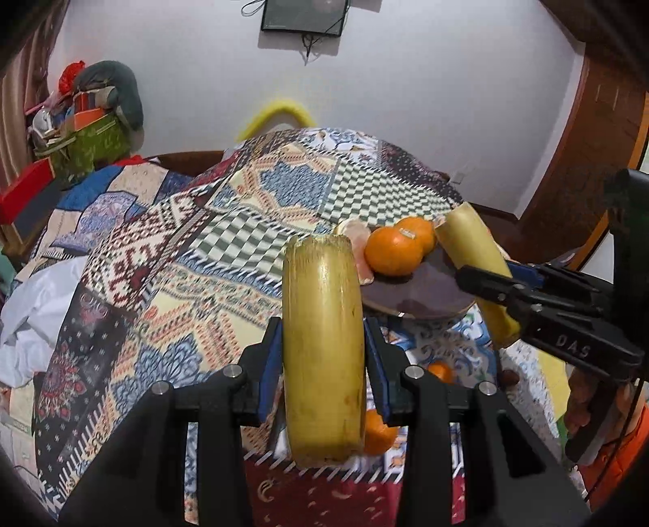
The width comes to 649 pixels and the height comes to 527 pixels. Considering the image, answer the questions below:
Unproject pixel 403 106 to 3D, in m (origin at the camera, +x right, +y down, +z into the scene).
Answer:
(0.450, -0.891, 1.187)

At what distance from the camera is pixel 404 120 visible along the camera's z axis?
125.2 centimetres

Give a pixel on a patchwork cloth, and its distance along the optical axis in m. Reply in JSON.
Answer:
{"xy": [202, 251], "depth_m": 0.252}

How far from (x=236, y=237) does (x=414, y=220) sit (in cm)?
23.2

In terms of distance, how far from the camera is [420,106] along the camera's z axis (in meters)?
1.180

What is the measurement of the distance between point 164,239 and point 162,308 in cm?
11.0

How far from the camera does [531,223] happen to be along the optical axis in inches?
63.60

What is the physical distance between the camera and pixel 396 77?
105.5 centimetres

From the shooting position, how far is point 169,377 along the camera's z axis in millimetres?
152

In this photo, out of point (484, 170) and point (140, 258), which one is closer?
point (140, 258)

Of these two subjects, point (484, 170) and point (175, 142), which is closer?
point (175, 142)

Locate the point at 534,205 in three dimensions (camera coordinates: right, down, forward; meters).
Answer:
(1.822, -0.491, 1.564)

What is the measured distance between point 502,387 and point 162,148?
1766 mm

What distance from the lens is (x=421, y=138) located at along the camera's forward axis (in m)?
1.341

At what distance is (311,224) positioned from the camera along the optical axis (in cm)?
35.9

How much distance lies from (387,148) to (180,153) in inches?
26.90

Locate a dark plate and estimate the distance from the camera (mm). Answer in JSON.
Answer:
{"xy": [417, 292], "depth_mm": 276}

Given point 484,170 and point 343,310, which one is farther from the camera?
point 484,170

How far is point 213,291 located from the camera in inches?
8.53
